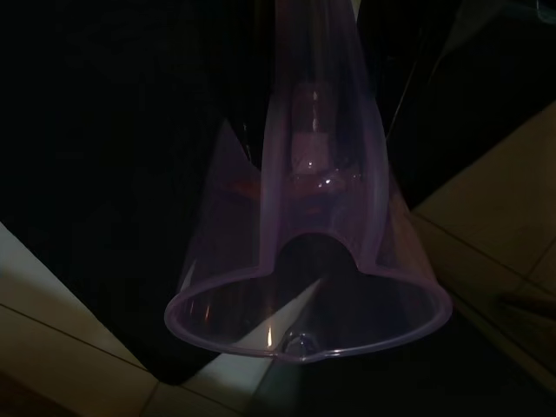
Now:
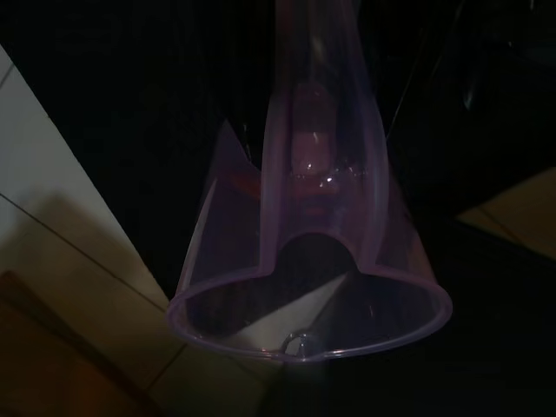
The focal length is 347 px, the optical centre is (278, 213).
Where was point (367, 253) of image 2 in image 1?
on the gripper
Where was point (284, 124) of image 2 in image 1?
on the gripper
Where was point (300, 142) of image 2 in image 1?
on the gripper
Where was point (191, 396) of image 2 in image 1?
out of view
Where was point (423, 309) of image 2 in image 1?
on the gripper
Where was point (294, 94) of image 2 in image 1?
on the gripper
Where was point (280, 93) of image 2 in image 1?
on the gripper
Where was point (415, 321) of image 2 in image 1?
on the gripper
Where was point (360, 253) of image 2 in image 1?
on the gripper
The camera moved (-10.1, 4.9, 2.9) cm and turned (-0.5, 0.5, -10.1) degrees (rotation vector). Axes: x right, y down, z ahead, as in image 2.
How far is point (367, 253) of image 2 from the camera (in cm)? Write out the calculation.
In image 1: it moves with the camera, so can't triangulate
Depth by eye: about 7.6 cm
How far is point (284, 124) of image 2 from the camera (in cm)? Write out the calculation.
In image 1: it moves with the camera, so can't triangulate
Depth by eye: about 7.3 cm
